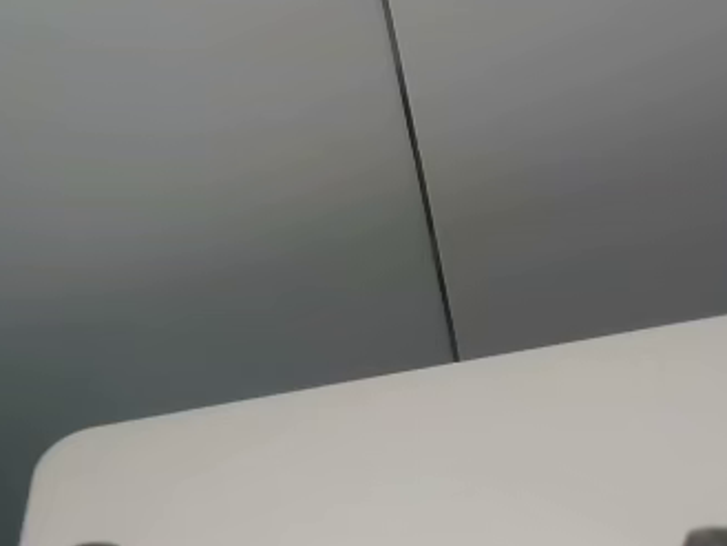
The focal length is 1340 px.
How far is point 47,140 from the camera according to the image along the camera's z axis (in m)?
0.77

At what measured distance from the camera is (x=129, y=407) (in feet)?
2.99

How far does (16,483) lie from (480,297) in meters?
0.36

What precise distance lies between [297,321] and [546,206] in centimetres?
17.7

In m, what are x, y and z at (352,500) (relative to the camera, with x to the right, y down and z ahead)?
(-0.006, 0.116, 0.687)

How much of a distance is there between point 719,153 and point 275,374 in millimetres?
321

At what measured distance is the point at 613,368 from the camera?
0.73 m

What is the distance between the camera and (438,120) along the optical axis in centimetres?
78.8

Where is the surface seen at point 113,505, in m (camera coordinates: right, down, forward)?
(-0.132, 0.122, 0.711)

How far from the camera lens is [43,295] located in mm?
846

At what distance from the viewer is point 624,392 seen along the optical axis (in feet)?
2.35

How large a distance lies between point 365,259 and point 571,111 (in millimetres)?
158

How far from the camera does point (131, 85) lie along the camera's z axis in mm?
748

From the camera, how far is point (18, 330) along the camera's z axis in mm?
866

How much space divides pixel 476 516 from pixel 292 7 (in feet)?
0.94

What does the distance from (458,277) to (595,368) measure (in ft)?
0.52

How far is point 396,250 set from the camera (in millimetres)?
847

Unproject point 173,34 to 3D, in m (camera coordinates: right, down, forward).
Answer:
(-0.104, -0.130, 0.729)
